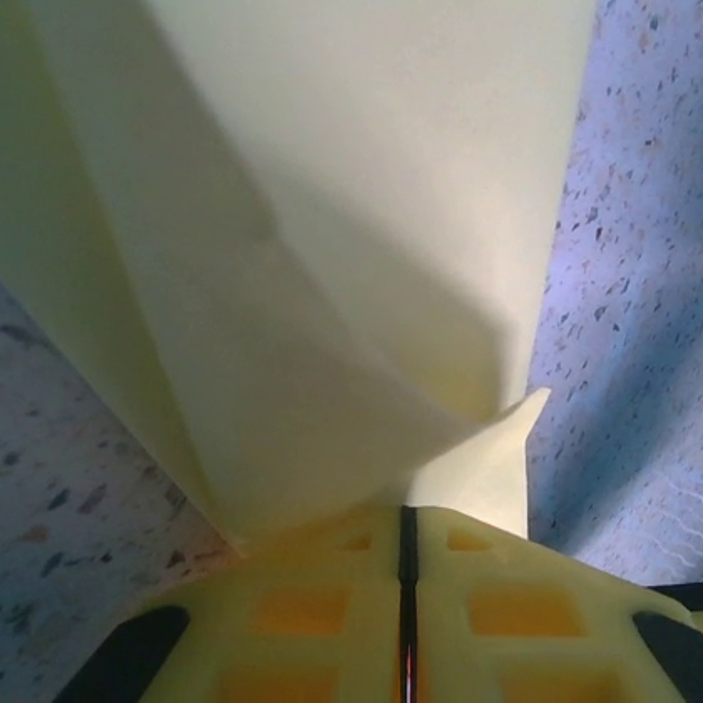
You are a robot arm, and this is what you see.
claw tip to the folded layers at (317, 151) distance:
5.8 centimeters
